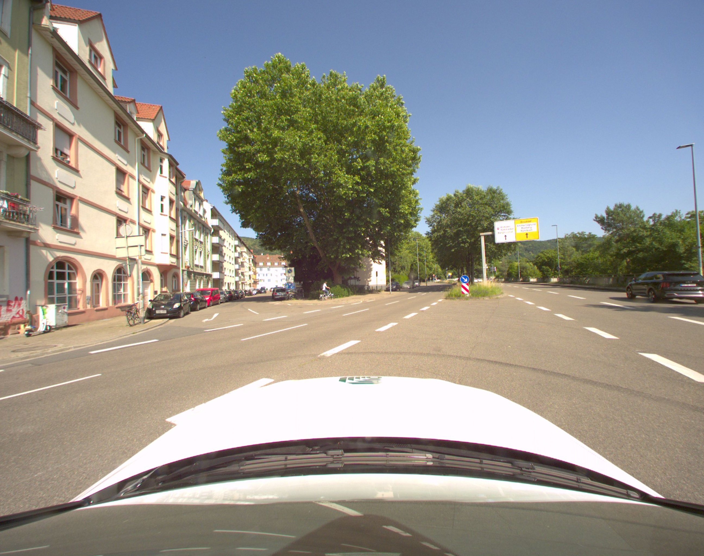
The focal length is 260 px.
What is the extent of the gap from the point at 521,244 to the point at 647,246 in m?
10.4

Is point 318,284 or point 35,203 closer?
point 35,203

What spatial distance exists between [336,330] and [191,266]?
1191 inches

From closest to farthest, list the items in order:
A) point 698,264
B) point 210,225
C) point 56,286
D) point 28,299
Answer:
point 28,299 < point 56,286 < point 698,264 < point 210,225

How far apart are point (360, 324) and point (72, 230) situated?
16286 mm

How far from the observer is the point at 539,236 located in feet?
86.9

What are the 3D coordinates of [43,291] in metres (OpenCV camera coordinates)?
(-14.21, 0.68, 11.92)

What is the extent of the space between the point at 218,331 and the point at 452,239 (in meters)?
27.7

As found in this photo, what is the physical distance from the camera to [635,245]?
25666 mm

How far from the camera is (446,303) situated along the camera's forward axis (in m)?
16.1

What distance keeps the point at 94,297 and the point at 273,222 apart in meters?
15.9

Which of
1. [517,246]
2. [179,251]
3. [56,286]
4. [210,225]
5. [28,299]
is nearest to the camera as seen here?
[28,299]

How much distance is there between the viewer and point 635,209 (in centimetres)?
3041

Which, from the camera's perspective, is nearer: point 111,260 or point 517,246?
point 111,260

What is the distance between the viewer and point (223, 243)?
5075cm

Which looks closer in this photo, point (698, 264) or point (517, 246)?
point (698, 264)

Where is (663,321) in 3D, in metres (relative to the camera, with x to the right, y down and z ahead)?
(9.82, 1.43, 8.44)

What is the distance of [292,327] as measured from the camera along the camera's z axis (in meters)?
9.61

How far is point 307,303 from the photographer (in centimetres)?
2329

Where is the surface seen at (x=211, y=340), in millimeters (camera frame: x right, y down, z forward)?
(-4410, 1913, 7994)

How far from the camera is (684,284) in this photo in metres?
12.9

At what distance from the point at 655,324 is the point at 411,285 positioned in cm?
4132

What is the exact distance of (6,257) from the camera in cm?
1043
